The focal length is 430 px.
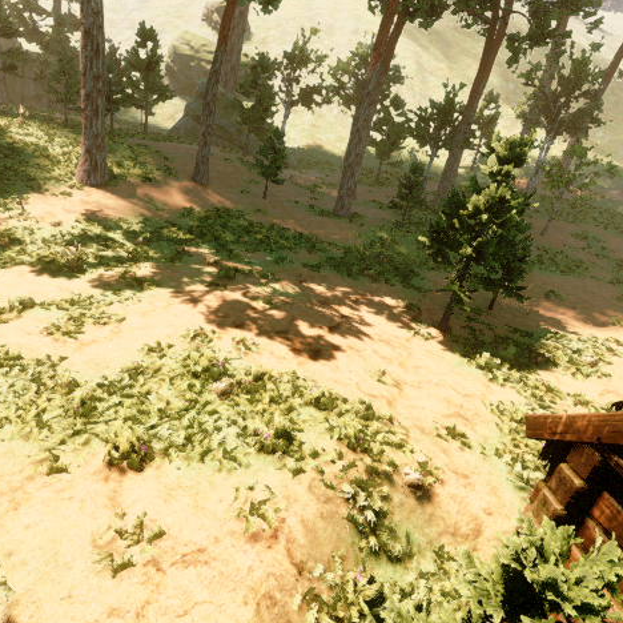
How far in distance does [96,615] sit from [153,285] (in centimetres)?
911

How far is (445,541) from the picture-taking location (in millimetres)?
7133

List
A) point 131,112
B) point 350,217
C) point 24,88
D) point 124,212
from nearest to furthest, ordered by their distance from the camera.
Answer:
point 124,212 → point 350,217 → point 24,88 → point 131,112

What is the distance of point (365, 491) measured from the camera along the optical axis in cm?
680

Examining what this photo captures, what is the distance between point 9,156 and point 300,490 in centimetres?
1874

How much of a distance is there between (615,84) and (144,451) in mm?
83052

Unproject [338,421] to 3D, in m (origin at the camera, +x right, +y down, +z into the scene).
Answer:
(0.48, 2.04, 7.92)

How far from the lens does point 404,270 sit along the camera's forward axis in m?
20.3

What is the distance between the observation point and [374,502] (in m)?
6.80

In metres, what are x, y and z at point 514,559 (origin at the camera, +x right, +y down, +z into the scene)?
(1.60, 1.98, 3.49)

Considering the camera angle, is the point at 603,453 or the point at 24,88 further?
the point at 24,88

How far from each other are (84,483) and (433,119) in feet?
103

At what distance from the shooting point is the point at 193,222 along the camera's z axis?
17.9 metres

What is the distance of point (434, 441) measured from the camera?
28.5 ft

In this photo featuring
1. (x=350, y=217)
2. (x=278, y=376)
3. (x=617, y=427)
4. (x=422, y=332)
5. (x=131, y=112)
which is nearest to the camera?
(x=617, y=427)

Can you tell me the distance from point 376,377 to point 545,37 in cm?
2308

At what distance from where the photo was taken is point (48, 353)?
8.25m

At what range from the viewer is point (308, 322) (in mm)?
11845

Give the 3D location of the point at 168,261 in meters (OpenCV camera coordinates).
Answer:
(-4.81, -1.66, 13.95)

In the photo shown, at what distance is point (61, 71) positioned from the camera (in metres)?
21.0

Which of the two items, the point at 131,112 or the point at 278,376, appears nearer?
the point at 278,376

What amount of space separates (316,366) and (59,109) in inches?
1294

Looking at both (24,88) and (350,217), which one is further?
(24,88)
